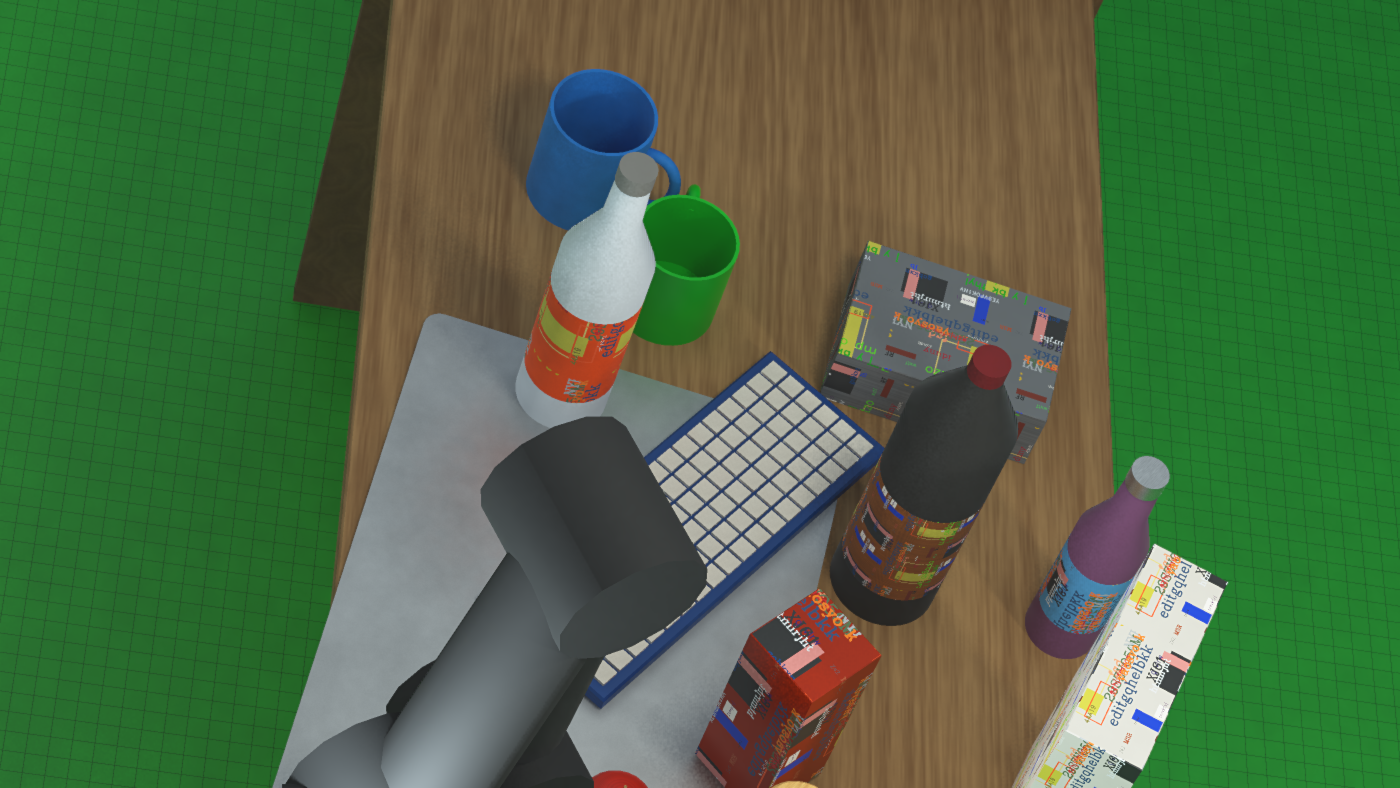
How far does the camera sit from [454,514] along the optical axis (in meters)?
3.008

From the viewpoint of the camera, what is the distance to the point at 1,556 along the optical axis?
144.09 inches

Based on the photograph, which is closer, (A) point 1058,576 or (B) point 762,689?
(B) point 762,689

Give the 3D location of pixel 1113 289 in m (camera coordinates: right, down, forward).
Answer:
(0.453, -0.115, 4.165)

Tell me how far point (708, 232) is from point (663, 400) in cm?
14.8

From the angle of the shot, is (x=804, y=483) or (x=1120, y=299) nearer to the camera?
(x=804, y=483)

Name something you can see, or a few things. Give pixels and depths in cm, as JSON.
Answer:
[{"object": "bottle", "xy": [926, 491], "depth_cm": 289.2}]

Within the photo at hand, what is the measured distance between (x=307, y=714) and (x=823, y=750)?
0.393 metres

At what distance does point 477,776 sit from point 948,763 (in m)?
0.616

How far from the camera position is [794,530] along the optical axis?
3057 mm

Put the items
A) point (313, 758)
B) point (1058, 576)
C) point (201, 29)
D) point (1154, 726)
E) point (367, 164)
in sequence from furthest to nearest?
point (201, 29), point (367, 164), point (1058, 576), point (1154, 726), point (313, 758)

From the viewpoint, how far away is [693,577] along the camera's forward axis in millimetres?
2442

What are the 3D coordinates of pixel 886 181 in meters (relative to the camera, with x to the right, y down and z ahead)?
(0.162, -0.185, 3.308)

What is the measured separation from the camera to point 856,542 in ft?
9.827

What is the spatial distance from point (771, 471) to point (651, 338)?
0.161 m

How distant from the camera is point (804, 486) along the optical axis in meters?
3.083

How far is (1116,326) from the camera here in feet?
13.572

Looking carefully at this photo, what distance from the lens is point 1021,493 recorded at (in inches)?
124.00
